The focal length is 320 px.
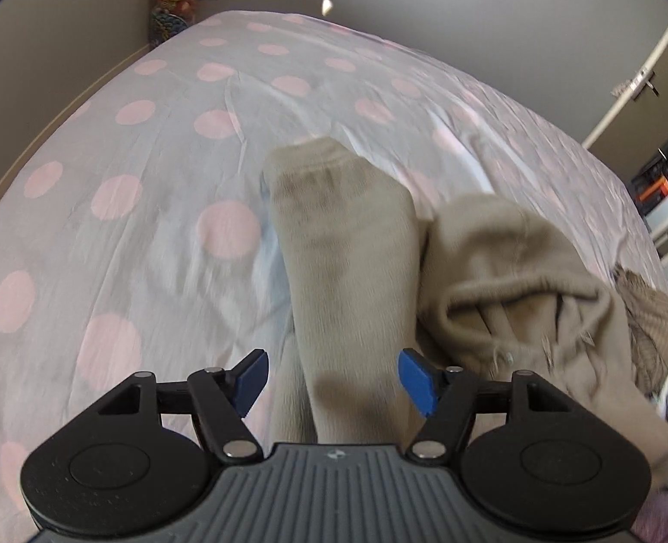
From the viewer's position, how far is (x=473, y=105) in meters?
0.607

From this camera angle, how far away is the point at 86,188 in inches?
10.67

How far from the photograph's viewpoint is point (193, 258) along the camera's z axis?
0.872 ft

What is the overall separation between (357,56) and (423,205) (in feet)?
1.436

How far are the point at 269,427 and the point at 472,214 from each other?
10.50 inches

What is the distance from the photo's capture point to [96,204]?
10.44 inches

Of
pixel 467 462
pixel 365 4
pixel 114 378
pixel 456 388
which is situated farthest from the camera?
pixel 365 4

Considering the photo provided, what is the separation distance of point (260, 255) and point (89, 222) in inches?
7.43

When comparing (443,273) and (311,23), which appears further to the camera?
(311,23)

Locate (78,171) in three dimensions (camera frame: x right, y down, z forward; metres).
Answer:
(-0.305, -0.121, 0.279)

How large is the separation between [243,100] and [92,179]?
23.5cm

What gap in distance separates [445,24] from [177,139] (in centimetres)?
164.2

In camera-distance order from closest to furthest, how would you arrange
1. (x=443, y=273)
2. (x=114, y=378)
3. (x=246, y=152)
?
(x=114, y=378), (x=443, y=273), (x=246, y=152)

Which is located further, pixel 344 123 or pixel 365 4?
pixel 365 4

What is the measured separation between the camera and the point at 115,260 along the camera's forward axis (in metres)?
0.244

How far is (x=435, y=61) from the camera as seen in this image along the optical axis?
0.720 m

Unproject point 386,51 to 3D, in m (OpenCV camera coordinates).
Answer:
(0.128, -0.539, 0.645)

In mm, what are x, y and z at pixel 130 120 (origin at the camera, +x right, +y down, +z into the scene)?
(-276, -208, 338)

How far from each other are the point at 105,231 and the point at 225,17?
0.705 m

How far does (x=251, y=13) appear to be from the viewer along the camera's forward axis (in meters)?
0.640

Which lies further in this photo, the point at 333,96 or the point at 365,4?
the point at 365,4

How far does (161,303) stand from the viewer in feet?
0.782

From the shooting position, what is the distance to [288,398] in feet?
0.734
